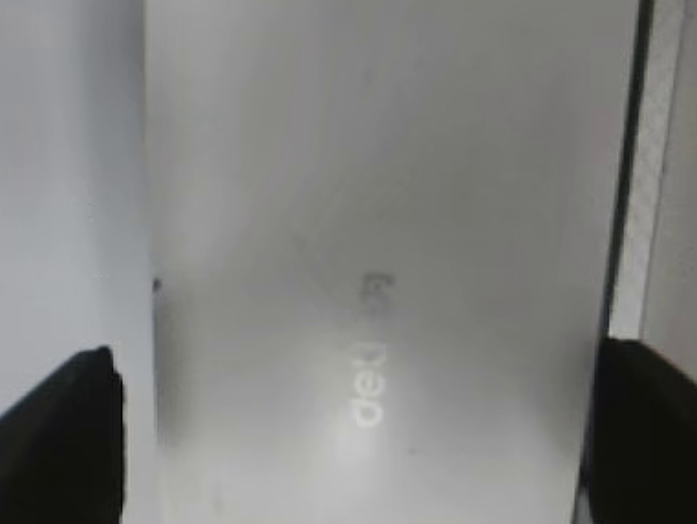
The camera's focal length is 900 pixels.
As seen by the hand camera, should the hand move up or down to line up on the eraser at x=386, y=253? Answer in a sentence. Shift up, then it points at the eraser at x=386, y=253.
